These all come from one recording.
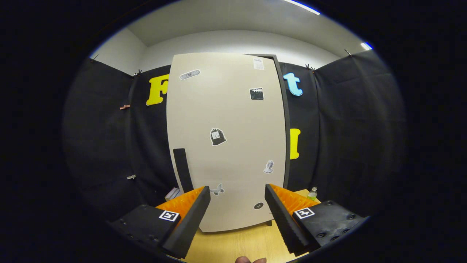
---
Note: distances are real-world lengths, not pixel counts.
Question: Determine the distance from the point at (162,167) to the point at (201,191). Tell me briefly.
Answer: 85.0 centimeters or so.

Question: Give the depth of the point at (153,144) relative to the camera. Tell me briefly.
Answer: 74.6 centimeters.

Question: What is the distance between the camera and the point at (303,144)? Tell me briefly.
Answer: 108.3 centimeters, roughly.

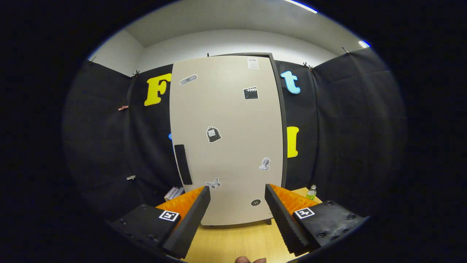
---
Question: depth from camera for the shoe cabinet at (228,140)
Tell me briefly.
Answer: Looks like 33.4 centimeters.

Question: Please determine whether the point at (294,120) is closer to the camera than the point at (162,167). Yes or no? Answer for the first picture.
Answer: no

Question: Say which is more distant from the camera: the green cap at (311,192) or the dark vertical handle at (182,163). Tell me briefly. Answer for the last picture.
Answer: It would be the green cap.

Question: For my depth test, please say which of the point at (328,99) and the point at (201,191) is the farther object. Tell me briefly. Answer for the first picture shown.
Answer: The point at (328,99) is deeper.

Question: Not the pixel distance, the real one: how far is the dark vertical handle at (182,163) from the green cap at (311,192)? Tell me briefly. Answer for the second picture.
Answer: roughly 78.4 centimeters

